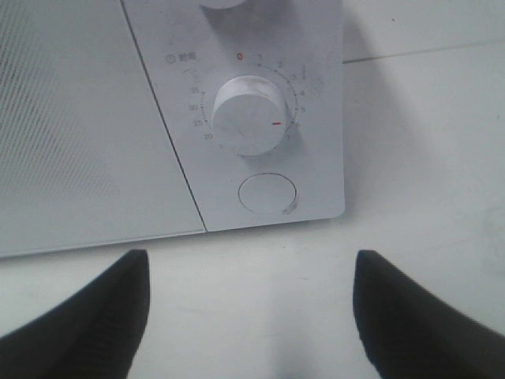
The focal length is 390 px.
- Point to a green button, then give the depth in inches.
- I can't find the green button in this picture.
